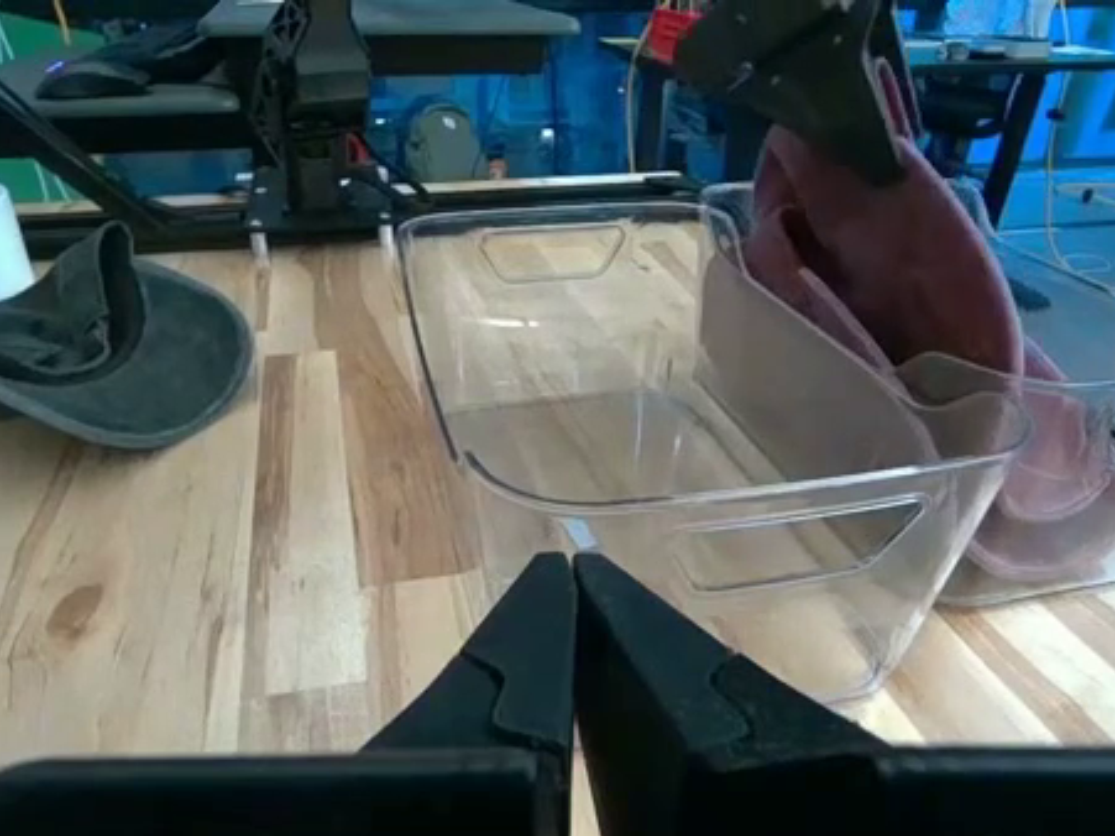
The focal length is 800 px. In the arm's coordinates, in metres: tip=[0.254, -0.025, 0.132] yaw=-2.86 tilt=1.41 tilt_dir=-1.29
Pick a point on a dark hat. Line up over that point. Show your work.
Dark hat: pixel (112, 354)
Where the gripper would land: below the picture
Offset right in the picture ≈ -0.241 m
Offset up in the picture ≈ 0.348 m
Picture right, in the arm's axes = (cos(yaw), sin(yaw)) = (cos(-2.86), sin(-2.86)) = (-0.961, -0.278)
Picture up, in the arm's axes = (-sin(yaw), cos(yaw)) = (0.278, -0.961)
Move = offset right × picture right + offset up × picture up = -0.241 × (-0.961, -0.278) + 0.348 × (0.278, -0.961) = (0.328, -0.267) m
Target = tip + move = (0.254, -0.025) + (0.328, -0.267) = (0.582, -0.292) m
Distance to move = √(0.328² + (-0.267)²) = 0.423 m
Lined up already (within 0.02 m)? 0.423 ≥ 0.02, so no
